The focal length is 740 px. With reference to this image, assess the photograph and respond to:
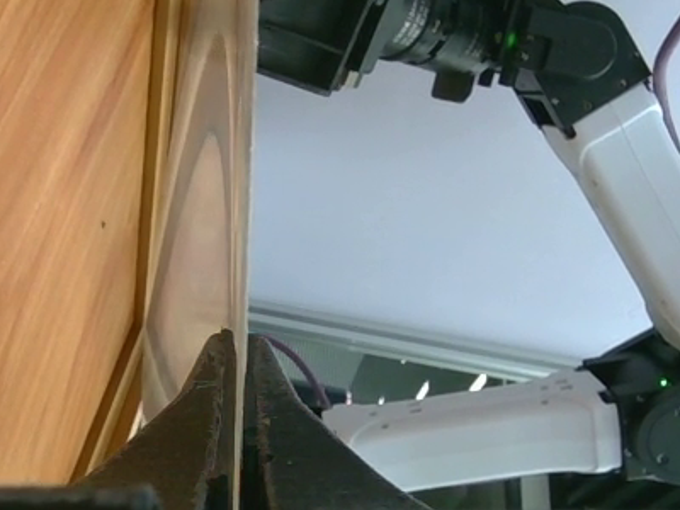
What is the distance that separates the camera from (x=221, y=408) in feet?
0.33

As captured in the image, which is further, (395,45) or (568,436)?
(568,436)

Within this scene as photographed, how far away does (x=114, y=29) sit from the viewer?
280mm

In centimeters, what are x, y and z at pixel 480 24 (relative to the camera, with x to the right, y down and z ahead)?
(8.0, -13.4, 44.1)

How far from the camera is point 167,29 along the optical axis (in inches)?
13.89

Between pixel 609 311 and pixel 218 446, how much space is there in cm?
85.0

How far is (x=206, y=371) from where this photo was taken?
11.4 cm

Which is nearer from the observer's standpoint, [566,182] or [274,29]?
[274,29]

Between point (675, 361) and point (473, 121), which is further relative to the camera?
point (473, 121)

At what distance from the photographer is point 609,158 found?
462 mm

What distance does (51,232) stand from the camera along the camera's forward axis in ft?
0.81

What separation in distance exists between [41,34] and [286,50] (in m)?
0.19

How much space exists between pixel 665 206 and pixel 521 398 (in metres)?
0.15

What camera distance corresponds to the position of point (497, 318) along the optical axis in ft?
2.95

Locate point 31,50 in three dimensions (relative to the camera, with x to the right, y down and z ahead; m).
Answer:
(-0.086, -0.057, 0.196)

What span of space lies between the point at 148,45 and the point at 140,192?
84 mm

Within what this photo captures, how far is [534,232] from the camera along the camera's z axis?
30.61 inches

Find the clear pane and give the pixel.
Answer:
(216,101)
